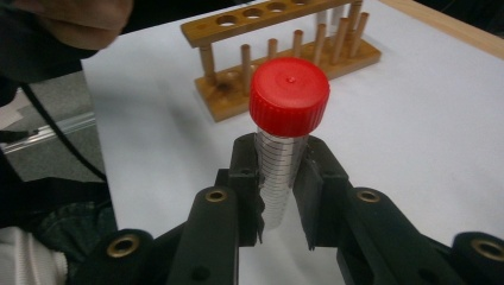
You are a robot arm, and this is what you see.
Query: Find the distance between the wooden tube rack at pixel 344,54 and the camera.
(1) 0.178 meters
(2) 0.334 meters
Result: 2
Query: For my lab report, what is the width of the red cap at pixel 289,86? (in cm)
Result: 1.9 centimeters
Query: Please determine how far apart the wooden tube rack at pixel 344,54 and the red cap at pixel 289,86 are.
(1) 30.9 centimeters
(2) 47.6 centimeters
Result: 1
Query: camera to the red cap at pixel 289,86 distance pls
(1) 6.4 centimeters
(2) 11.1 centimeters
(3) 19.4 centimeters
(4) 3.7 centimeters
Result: 1
